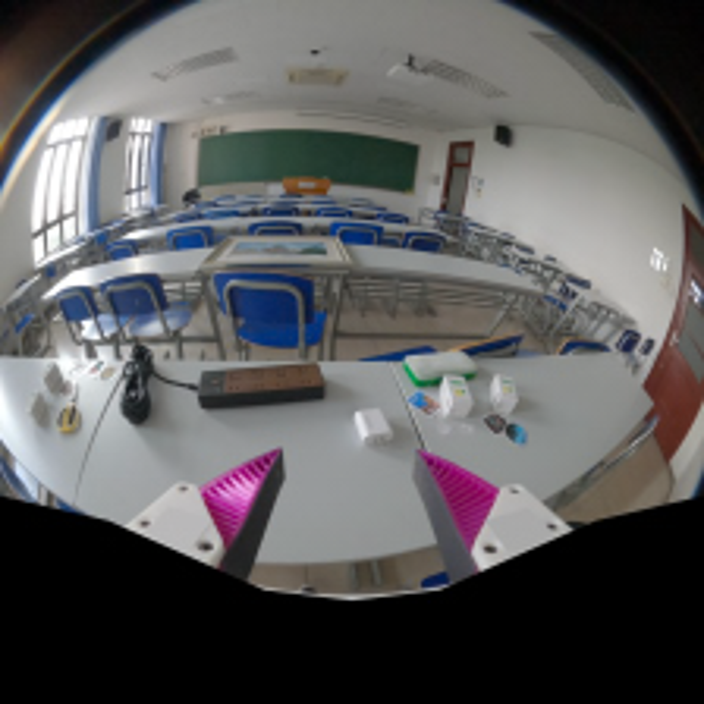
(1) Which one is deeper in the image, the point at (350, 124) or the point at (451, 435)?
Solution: The point at (350, 124).
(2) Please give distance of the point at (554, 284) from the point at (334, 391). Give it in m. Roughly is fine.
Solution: 3.8 metres.
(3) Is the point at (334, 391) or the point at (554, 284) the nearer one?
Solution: The point at (334, 391).
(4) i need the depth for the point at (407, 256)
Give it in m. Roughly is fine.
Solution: 1.3 metres.
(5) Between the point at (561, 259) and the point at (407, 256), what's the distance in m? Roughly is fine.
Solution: 3.3 metres.
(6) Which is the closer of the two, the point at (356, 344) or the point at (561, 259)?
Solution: The point at (356, 344).
